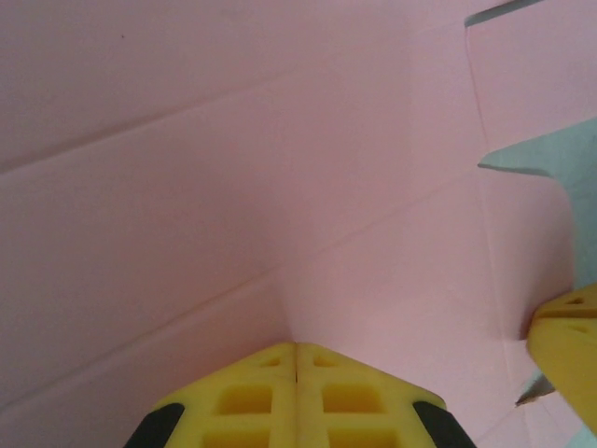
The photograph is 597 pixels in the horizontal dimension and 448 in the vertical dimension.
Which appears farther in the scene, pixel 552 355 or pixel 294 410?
pixel 552 355

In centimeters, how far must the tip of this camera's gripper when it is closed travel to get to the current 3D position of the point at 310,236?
3.2

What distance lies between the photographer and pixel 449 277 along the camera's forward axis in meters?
0.117

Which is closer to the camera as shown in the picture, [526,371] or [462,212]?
[462,212]

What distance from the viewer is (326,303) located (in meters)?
0.099

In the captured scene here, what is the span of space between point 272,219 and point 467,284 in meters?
0.074

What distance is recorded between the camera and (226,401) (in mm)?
70

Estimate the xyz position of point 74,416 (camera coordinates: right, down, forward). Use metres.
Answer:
(-0.047, 0.041, 0.078)

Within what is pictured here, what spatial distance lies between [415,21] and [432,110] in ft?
0.076

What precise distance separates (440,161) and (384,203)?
0.023 meters

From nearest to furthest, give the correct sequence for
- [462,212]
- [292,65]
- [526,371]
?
[292,65], [462,212], [526,371]

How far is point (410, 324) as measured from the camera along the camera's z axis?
11.4 centimetres

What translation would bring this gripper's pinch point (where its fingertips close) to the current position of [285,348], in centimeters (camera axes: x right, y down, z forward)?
(-0.2, -0.6, -0.8)

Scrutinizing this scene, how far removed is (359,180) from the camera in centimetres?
9.6

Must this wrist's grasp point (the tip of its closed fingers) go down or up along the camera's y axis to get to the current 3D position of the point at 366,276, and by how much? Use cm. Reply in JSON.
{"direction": "up", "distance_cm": 2.1}

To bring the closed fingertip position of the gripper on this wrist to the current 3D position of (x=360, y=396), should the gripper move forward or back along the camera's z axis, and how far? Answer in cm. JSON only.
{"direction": "back", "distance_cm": 2.2}

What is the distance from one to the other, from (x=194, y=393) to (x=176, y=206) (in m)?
0.037

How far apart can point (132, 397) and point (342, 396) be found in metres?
0.048

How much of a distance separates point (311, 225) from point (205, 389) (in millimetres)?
45

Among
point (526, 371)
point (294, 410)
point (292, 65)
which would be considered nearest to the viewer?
point (294, 410)

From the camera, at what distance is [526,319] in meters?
0.139

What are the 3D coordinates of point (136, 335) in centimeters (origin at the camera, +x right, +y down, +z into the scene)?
(-3.4, 2.4, 8.0)

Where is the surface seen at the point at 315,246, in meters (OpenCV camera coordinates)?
(0.006, 0.006, 0.095)

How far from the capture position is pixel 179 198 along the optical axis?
78mm

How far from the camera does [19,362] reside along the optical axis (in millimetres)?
72

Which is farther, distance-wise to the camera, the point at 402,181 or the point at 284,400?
the point at 402,181

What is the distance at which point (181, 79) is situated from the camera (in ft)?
0.243
